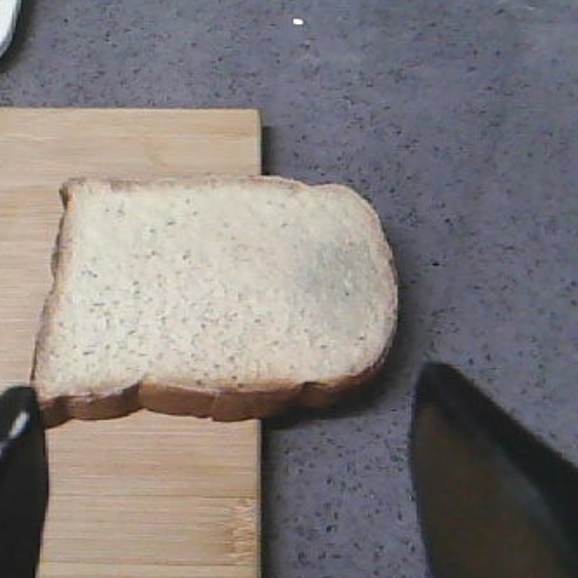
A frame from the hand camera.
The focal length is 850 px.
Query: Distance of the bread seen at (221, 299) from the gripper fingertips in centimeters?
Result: It's 21.6 centimetres.
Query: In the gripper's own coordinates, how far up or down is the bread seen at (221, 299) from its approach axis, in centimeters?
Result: The gripper should go 8.0 centimetres down.
